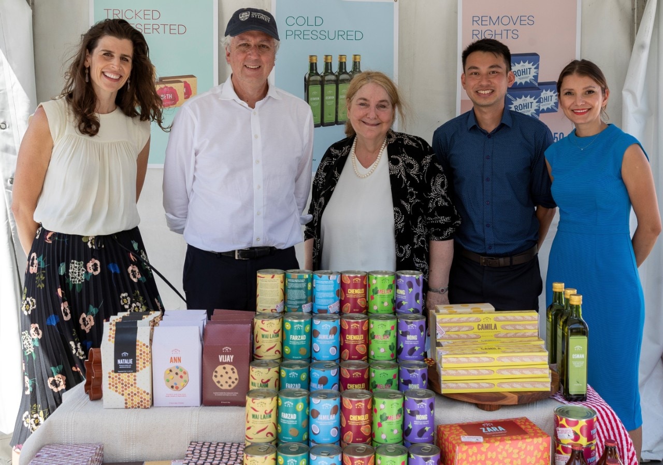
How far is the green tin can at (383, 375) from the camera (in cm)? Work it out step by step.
Edges: (383, 360), (383, 389)
Actual size ≈ 7.5 cm
Size in pixels = 389 − 360 = 29 px
Focal length ≈ 600 px
Distance from the camera = focal length × actual size ÷ size in pixels = 600 × 7.5 ÷ 29 = 155.2 cm
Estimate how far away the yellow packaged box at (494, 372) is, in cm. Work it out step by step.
Edges: (439, 374), (549, 372)
Actual size ≈ 30.0 cm
Size in pixels = √((549 − 439)² + (374 − 372)²) = 110 px
Distance from the camera = focal length × actual size ÷ size in pixels = 600 × 30.0 ÷ 110 = 163.6 cm
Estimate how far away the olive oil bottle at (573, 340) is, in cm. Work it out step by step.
Edges: (575, 293), (573, 400)
Actual size ≈ 29.6 cm
Size in pixels = √((575 − 573)² + (400 − 293)²) = 107 px
Distance from the camera = focal length × actual size ÷ size in pixels = 600 × 29.6 ÷ 107 = 166.0 cm
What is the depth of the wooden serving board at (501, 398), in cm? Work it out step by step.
Edges: (428, 382), (558, 390)
Actual size ≈ 35.0 cm
Size in pixels = √((558 − 428)² + (390 − 382)²) = 130 px
Distance from the camera = focal length × actual size ÷ size in pixels = 600 × 35.0 ÷ 130 = 161.5 cm
